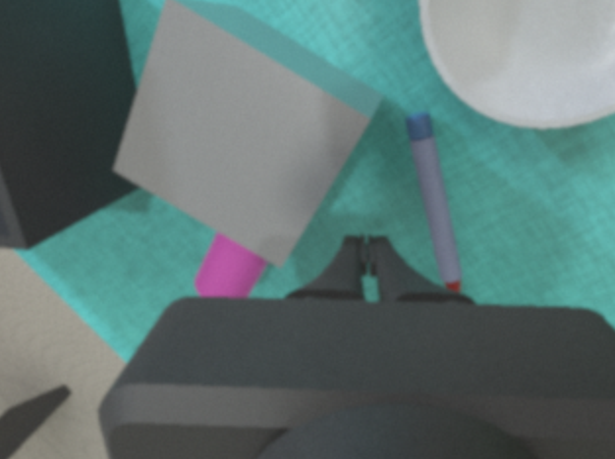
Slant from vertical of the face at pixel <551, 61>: 83°
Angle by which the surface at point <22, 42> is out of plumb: 0°
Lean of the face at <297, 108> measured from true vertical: 90°
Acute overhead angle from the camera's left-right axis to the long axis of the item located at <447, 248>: 72°
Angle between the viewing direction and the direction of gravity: 30°
